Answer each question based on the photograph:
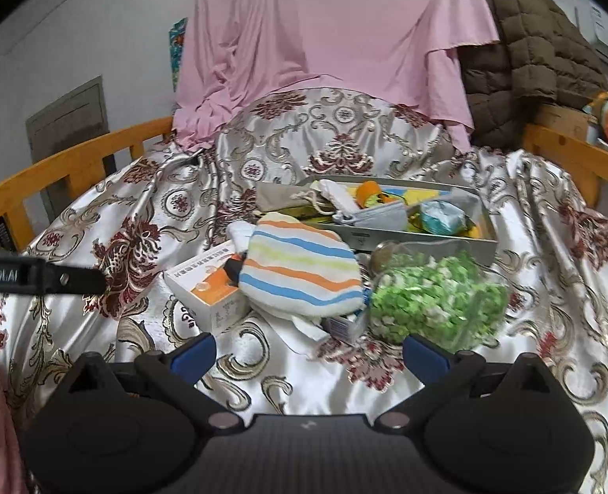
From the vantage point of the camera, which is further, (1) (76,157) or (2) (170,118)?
(2) (170,118)

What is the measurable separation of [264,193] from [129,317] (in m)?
0.305

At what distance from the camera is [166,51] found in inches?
40.71

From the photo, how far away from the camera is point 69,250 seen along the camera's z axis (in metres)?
0.291

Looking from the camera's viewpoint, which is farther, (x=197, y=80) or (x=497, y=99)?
(x=197, y=80)

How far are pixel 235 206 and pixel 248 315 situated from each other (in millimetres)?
290

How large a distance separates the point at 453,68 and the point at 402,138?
1.067ft

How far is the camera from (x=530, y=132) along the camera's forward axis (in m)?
0.554

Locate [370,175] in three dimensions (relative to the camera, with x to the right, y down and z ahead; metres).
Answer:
(0.152, -0.167, 0.650)

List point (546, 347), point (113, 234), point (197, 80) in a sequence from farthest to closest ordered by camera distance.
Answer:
point (197, 80), point (113, 234), point (546, 347)

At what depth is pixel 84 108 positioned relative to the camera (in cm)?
118.1

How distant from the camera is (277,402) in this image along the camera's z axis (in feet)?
0.663

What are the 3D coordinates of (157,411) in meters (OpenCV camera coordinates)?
(-0.033, 0.036, 0.051)

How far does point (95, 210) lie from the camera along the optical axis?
1.209 ft

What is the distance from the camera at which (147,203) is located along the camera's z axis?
0.407 meters

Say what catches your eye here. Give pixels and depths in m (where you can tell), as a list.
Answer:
- grey tray (485, 250): 0.309 m
- brown quilted jacket (534, 58)
- wooden rail (77, 157): 0.483 m
- striped cloth mitt (300, 269): 0.284 m
- patterned satin sheet (148, 212): 0.404 m

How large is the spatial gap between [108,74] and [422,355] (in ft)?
5.766

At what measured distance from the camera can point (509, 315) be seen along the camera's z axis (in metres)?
0.239
